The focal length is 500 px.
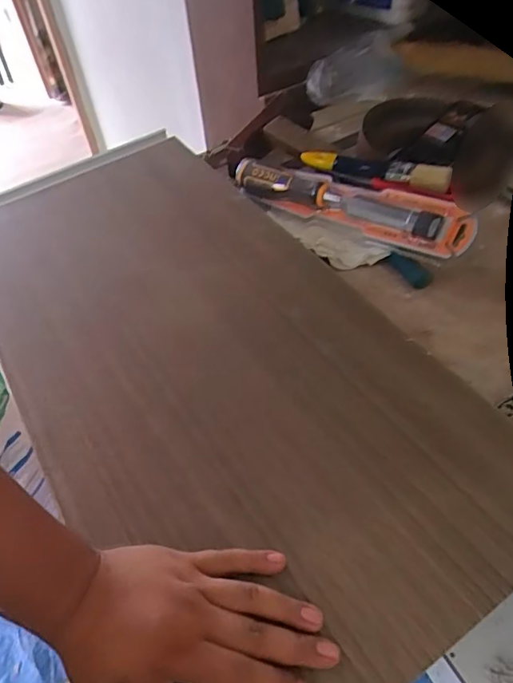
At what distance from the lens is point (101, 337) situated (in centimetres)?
52.0

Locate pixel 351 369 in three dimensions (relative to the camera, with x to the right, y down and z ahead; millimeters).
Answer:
(88, 26, 458)

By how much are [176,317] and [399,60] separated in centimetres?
67.1

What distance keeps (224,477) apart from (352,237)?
1.120 feet

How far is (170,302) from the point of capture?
0.55 metres

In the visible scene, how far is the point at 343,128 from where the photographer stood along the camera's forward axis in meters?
0.81

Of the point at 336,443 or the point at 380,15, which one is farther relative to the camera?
the point at 380,15

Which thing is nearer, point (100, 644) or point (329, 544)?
point (100, 644)

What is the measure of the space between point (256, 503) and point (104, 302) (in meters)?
0.29

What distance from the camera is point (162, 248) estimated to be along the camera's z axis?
23.81 inches

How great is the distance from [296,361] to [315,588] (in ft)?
0.64

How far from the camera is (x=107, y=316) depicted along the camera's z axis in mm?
539

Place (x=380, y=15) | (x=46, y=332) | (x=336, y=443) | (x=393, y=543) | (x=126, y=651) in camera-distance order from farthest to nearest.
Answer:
(x=380, y=15) → (x=46, y=332) → (x=336, y=443) → (x=393, y=543) → (x=126, y=651)

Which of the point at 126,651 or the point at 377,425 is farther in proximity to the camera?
the point at 377,425

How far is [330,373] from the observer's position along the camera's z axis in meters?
0.46

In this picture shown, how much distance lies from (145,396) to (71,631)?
205 millimetres

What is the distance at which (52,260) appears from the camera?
0.60 metres

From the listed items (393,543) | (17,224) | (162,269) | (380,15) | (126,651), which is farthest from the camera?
(380,15)

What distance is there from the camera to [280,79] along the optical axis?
3.007ft

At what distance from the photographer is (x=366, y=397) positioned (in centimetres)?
43.9

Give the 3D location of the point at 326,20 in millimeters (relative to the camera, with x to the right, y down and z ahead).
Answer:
(142, -651, 1009)

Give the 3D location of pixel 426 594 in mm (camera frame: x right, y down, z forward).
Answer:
(115, 172, 338)

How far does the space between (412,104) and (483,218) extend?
23.2 cm
